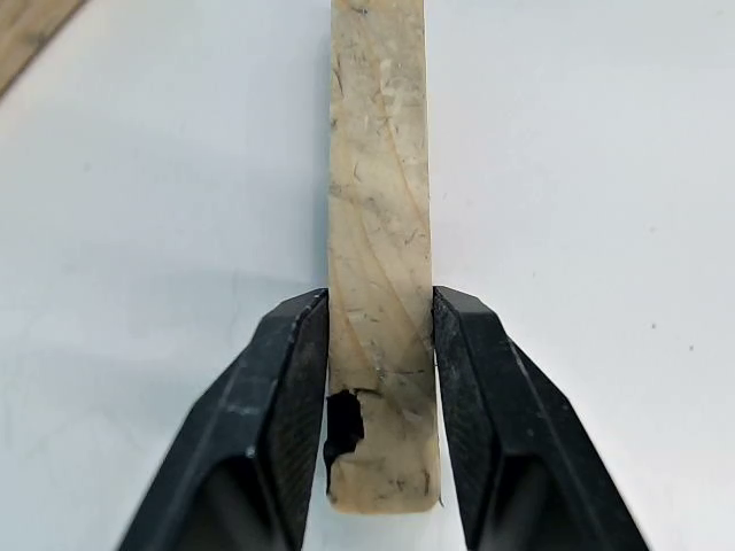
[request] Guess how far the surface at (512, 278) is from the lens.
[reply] 4.5 inches
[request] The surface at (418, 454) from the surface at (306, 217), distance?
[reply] 3.1 inches
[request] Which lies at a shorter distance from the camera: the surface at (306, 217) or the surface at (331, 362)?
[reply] the surface at (331, 362)
